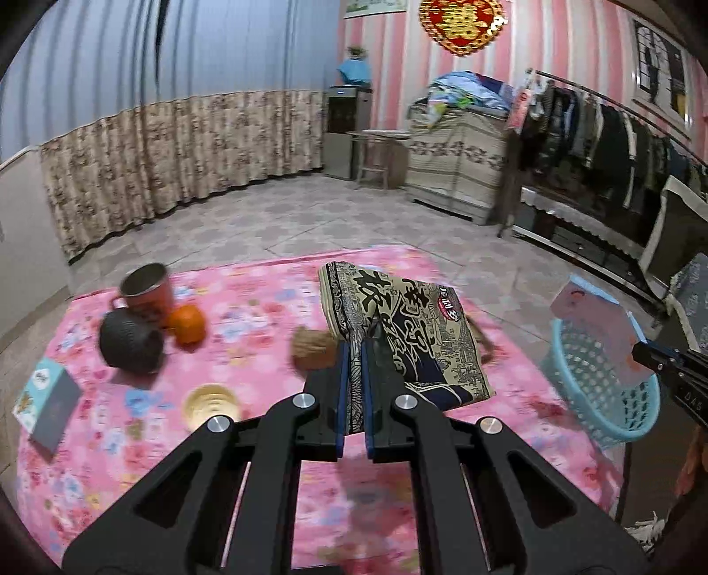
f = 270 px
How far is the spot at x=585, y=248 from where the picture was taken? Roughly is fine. 59 in
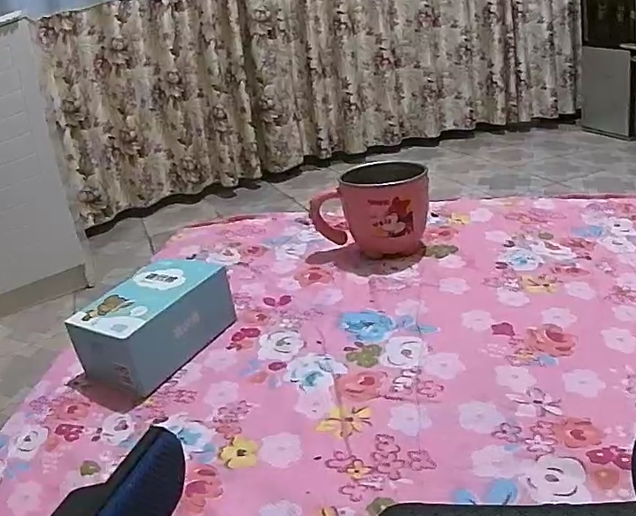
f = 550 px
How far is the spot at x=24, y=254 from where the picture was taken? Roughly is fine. 65 in
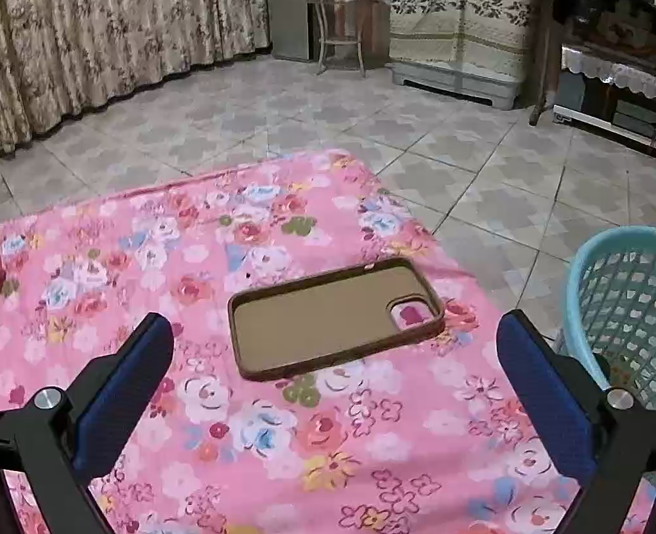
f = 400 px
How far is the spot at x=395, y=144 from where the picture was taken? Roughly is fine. 60 in
